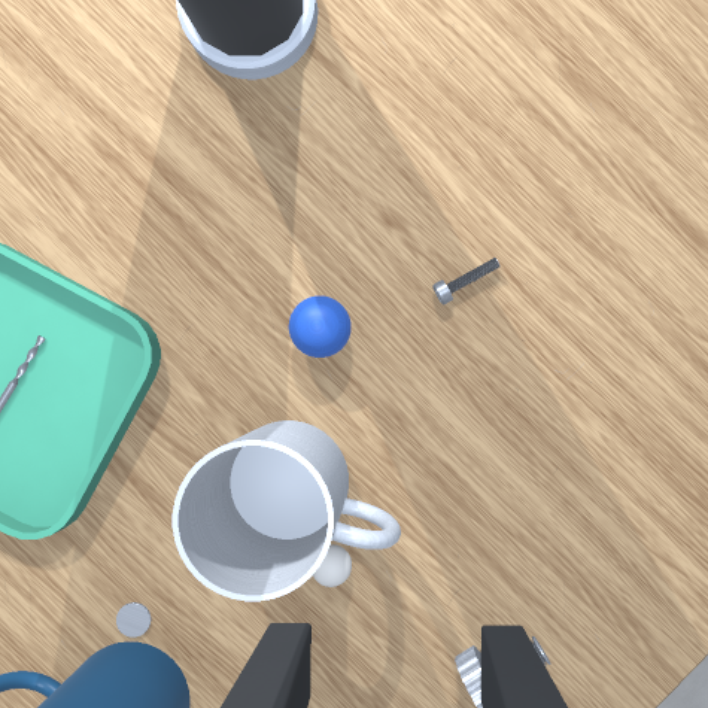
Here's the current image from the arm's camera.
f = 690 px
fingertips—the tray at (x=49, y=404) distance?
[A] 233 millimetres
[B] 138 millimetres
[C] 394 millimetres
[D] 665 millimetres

[C]

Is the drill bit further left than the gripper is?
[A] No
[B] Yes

[B]

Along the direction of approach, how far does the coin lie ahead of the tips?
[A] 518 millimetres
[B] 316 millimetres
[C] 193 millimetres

[B]

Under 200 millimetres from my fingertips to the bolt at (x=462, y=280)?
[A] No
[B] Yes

[A]

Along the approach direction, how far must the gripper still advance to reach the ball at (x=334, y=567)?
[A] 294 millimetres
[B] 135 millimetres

[A]

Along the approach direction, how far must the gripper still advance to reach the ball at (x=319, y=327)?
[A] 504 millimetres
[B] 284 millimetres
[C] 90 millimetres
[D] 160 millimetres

[B]

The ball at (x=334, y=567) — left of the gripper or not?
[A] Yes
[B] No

[A]

